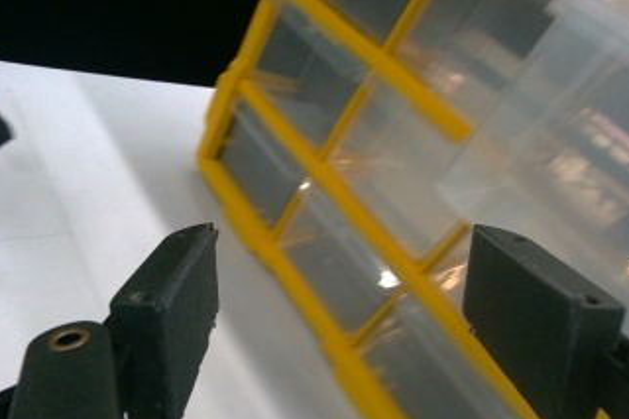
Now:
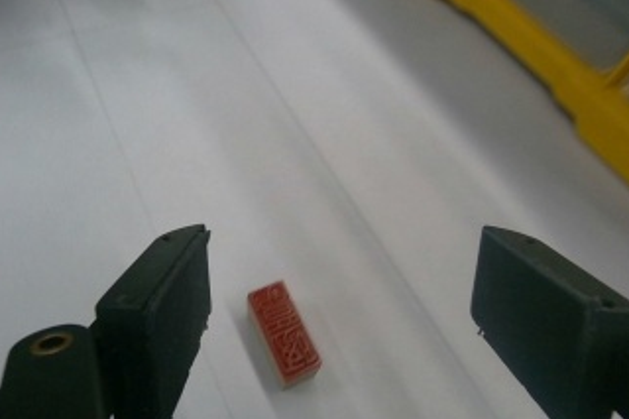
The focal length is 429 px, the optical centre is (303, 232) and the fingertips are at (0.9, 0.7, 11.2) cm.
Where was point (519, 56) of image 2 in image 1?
[301, 309]
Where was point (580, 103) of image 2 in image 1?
[335, 354]
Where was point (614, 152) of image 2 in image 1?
[353, 393]
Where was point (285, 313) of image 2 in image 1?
out of view
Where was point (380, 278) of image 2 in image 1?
out of view
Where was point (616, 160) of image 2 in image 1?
[355, 399]
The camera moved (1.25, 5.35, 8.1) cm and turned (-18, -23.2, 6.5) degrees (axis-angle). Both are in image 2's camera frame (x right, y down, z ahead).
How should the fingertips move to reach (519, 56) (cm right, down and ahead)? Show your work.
Same point in image 1: (301, 309)
Lens distortion: small
Without the rotation = (301, 309) rotated by (18, 23.2, -6.5) degrees = (487, 161)
Disparity in y = 161 − 56 = 105 px
Pixels from centre = 161 − 232 = -71 px
Depth = (focal length × move down − pixels from centre × move ahead) / disparity = (429 × 5.35 − (-71) × 8.1) / 105 = (2295.15 − (-575.1)) / 105 = 2870.25 / 105 = 27.3 cm
Right of the camera ≈ 13.9 cm
Down from the camera ≈ -11.4 cm
Offset = (right, down, depth) − fingertips = (13.9, -11.4, 27.3) − (0.9, 0.7, 11.2) = (13.0, -12.1, 16.1) cm
Between the fingers? no
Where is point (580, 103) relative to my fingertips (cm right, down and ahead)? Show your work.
Same point in image 1: (335, 354)
Lens distortion: small
Without the rotation = (335, 354) rotated by (18, 23.2, -6.5) degrees = (529, 205)
Disparity in y = 205 − 103 = 102 px
Pixels from centre = 205 − 232 = -27 px
Depth = (focal length × move down − pixels from centre × move ahead) / disparity = (429 × 5.35 − (-27) × 8.1) / 102 = (2295.15 − (-218.7)) / 102 = 2513.85 / 102 = 24.6 cm
Right of the camera ≈ 16.1 cm
Down from the camera ≈ -7.6 cm
Offset = (right, down, depth) − fingertips = (16.1, -7.6, 24.6) − (0.9, 0.7, 11.2) = (15.2, -8.3, 13.4) cm
Between the fingers? no
